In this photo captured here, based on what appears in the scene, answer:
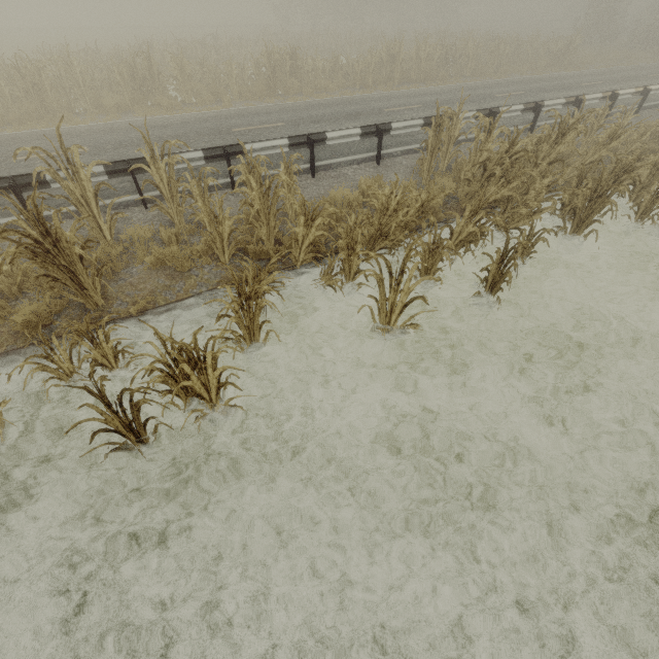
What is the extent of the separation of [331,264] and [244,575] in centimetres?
407

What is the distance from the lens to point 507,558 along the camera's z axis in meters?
3.36

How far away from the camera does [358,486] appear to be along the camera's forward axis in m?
3.84

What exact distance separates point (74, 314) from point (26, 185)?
3.39m

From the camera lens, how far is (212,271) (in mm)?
5672

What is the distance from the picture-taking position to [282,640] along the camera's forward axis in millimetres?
2881

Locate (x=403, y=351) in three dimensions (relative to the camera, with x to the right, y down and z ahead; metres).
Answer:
(1.19, 0.36, 5.35)

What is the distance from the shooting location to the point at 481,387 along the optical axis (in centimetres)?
485

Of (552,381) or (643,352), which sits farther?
(643,352)

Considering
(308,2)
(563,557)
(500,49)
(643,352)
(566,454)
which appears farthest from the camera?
(308,2)

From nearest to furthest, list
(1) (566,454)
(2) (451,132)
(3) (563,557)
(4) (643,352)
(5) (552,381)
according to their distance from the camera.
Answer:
(3) (563,557) → (1) (566,454) → (5) (552,381) → (4) (643,352) → (2) (451,132)

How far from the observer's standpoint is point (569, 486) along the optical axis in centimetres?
386

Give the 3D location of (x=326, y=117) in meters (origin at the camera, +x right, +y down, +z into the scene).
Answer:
(-0.09, -7.49, 11.66)

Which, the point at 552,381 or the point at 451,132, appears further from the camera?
the point at 451,132

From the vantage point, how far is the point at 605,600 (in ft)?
10.3

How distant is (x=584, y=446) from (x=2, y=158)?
1404cm

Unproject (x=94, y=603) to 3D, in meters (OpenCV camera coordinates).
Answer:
(-2.16, 2.52, 3.02)

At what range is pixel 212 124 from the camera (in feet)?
36.5

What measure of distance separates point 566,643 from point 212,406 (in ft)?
13.6

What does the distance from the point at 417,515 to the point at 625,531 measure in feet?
7.24
